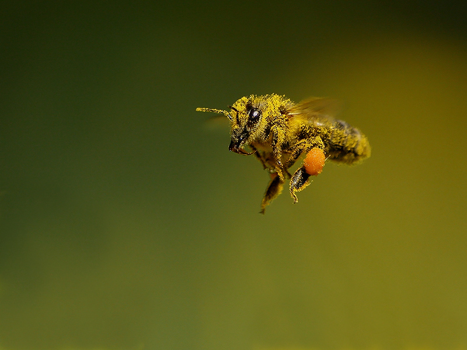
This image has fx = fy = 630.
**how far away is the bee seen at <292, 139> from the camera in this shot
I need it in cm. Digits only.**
5.5

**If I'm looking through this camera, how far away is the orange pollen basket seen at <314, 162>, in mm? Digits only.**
52

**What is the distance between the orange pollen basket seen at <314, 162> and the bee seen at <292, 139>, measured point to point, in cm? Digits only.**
0.4

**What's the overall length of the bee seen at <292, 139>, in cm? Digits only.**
1.5

